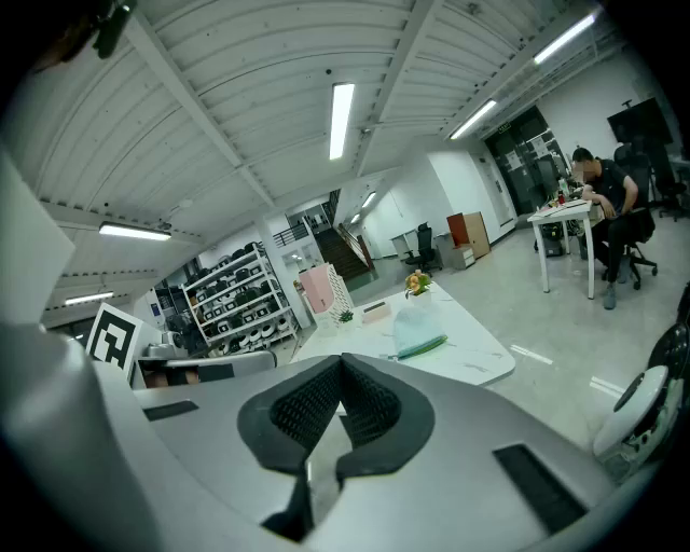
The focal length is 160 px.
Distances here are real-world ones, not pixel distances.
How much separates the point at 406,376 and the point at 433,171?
3863 mm

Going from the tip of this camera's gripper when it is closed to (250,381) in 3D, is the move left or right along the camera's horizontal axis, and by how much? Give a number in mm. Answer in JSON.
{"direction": "left", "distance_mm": 36}

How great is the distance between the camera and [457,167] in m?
2.753

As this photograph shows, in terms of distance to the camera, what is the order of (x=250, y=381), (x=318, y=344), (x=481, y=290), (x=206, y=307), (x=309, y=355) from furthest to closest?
(x=206, y=307) > (x=481, y=290) > (x=318, y=344) > (x=309, y=355) > (x=250, y=381)

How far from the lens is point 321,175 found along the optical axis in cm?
315.0

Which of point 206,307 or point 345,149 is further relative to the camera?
point 206,307

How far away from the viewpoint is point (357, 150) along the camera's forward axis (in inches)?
105.90

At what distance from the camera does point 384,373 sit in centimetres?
7.6

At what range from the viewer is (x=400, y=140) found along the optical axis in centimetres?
267.7

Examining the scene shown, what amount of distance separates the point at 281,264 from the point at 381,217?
3.221 meters

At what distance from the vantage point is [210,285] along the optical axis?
2.997 metres

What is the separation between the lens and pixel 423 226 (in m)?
3.349

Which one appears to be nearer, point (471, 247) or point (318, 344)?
point (318, 344)

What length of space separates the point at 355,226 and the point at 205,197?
11.762ft

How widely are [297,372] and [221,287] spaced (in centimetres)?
370.2

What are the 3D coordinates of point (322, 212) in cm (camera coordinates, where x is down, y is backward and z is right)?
(-163.8, -428.8, -53.6)

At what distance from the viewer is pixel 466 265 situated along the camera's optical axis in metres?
2.523

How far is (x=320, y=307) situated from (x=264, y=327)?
286.3 centimetres

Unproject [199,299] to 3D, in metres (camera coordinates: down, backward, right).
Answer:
(0.559, -2.764, -3.001)

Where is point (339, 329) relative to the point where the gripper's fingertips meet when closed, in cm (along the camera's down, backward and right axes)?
(21.2, -63.1, -0.9)

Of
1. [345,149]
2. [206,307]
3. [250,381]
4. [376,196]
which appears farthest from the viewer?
[376,196]

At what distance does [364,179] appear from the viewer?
3.646m

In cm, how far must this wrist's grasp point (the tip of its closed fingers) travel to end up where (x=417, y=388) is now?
6.2

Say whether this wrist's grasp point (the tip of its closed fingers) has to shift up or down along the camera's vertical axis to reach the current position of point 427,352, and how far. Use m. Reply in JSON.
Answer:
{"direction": "down", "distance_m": 0.155}

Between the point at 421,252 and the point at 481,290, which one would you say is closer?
the point at 481,290

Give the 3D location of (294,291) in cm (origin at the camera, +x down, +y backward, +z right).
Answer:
(40.0, -334.6, -100.5)

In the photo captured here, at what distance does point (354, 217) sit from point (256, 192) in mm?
2690
